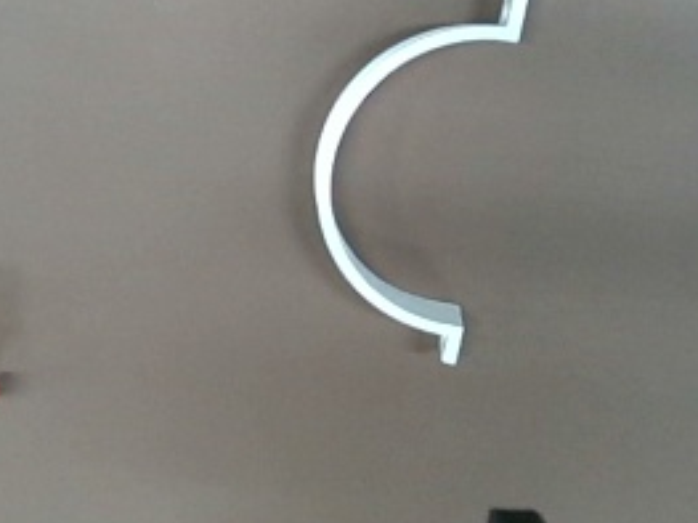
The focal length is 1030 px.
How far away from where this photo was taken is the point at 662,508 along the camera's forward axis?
2.090 ft

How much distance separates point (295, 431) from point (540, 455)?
0.466 ft

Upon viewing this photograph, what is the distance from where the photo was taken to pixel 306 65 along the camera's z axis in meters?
0.532

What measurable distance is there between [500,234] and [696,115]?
121 mm

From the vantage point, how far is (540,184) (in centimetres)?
56.4

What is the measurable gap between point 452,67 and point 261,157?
0.364 feet

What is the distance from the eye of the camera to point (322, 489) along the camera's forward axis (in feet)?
2.013

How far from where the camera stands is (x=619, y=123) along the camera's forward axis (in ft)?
1.829

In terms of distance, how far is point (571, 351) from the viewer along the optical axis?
599 millimetres

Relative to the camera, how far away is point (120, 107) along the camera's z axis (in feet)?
1.739

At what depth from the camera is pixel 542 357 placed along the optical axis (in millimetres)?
598

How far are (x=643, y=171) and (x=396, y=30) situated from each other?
15.5 cm

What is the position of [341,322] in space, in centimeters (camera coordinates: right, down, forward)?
(-0.6, 3.3, 58.0)

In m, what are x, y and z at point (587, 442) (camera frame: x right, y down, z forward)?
(0.136, 0.102, 0.618)

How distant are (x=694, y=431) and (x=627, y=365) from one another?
5.9 cm

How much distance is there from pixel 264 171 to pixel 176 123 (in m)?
0.053

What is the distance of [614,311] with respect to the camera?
593 mm

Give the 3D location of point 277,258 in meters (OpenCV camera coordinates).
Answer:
(-0.040, -0.002, 0.565)

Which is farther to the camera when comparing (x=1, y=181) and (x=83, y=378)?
(x=83, y=378)
